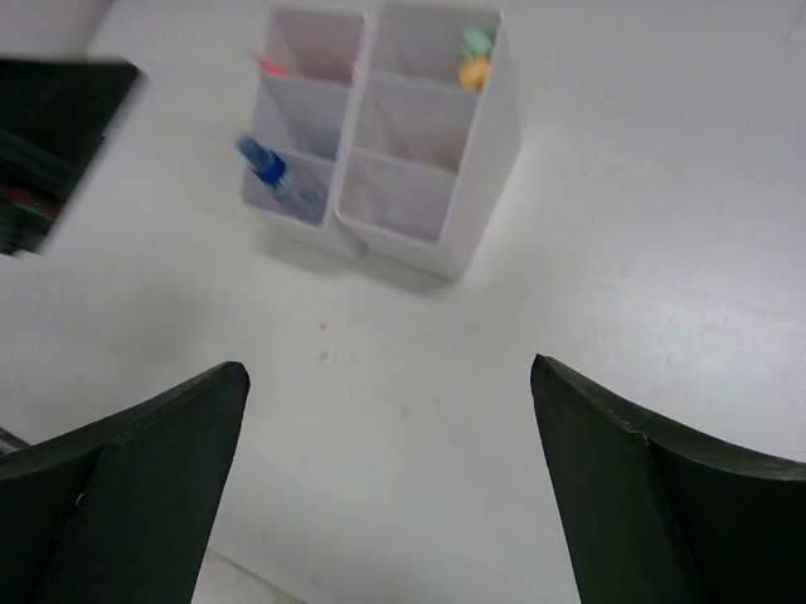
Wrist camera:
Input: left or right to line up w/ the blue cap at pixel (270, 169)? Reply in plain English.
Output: In the photo, the blue cap at pixel (270, 169) is found to the left of the gripper.
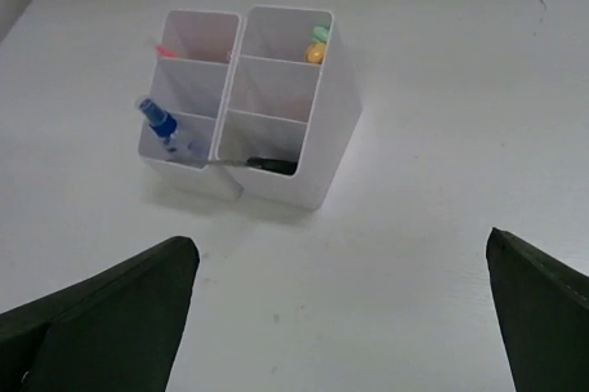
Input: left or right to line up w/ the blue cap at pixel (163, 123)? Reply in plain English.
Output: In the photo, the blue cap at pixel (163, 123) is found to the left of the gripper.
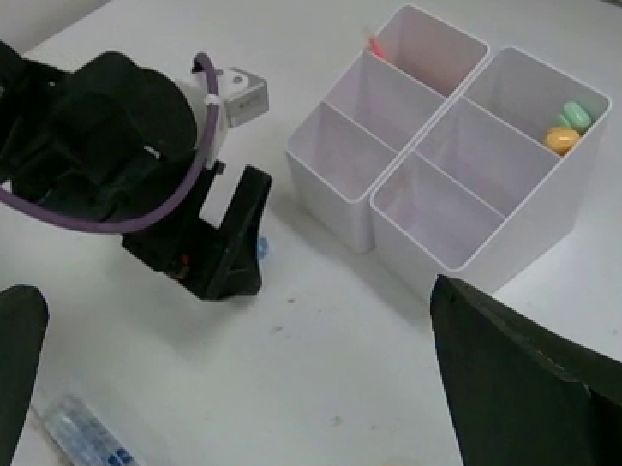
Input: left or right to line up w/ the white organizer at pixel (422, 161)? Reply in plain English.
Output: In the photo, the white organizer at pixel (422, 161) is found to the right of the gripper.
